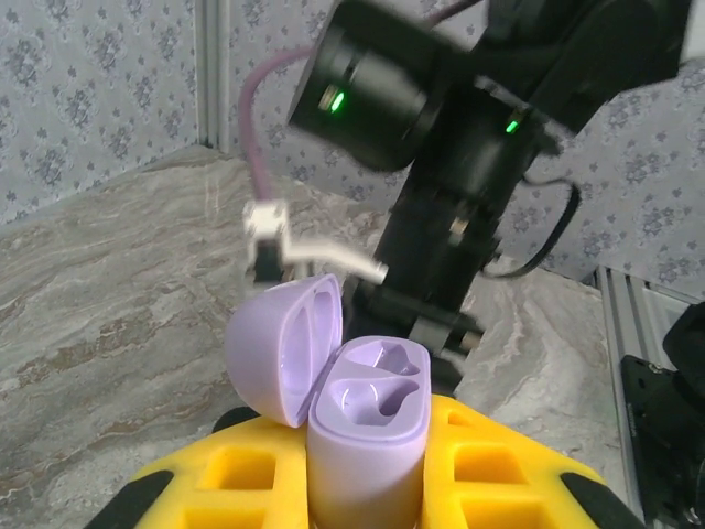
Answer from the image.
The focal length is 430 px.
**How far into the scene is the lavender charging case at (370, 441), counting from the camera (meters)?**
Looks like 0.064 m.

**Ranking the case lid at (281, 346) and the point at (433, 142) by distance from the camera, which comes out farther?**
The point at (433, 142) is further away.

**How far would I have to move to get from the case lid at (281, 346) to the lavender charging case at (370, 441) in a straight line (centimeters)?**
Best guess: 2.0 cm.

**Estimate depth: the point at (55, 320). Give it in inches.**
16.2 in, roughly.

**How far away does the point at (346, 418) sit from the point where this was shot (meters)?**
0.069 m from the camera.

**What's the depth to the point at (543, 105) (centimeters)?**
Around 18.5 cm.

